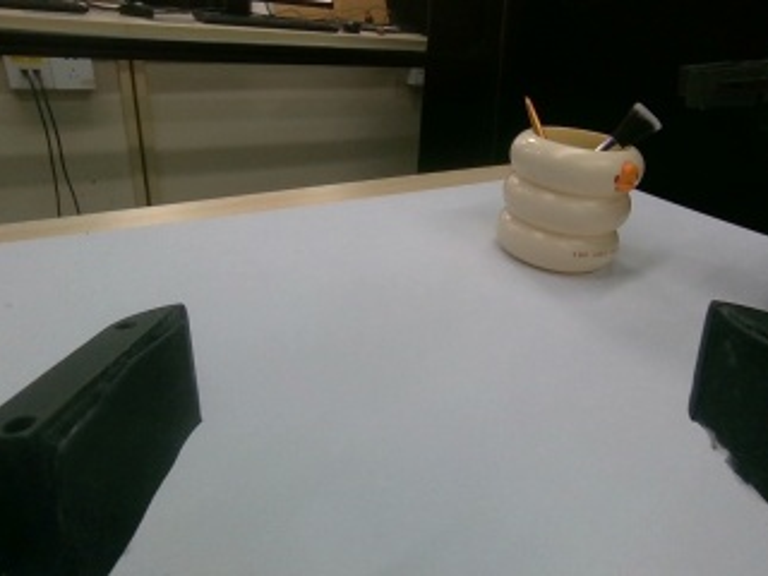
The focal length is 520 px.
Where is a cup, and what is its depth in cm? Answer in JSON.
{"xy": [570, 183], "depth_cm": 37.9}
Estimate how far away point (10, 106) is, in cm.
115.9
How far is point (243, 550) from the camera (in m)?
0.186
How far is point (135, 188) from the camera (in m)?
1.418
